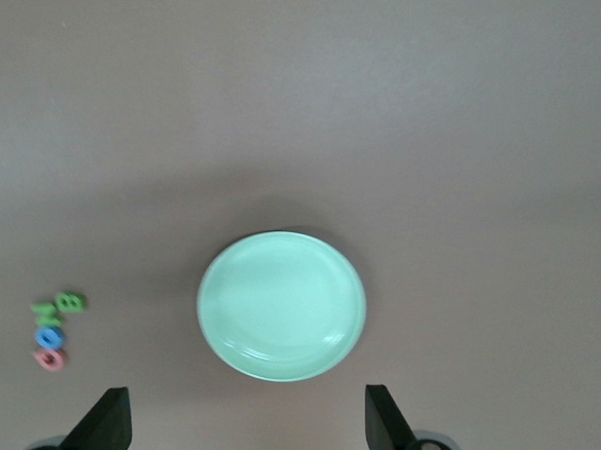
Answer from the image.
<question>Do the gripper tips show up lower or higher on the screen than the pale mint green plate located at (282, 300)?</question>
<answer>In the image, the gripper tips appear lower than the pale mint green plate located at (282, 300).</answer>
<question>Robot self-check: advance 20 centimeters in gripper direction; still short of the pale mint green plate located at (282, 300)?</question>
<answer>Yes.</answer>
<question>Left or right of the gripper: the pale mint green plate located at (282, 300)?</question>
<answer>I'd say right.</answer>
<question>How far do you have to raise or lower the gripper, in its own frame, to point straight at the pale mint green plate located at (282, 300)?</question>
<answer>The gripper should go 4.4 centimeters down.</answer>
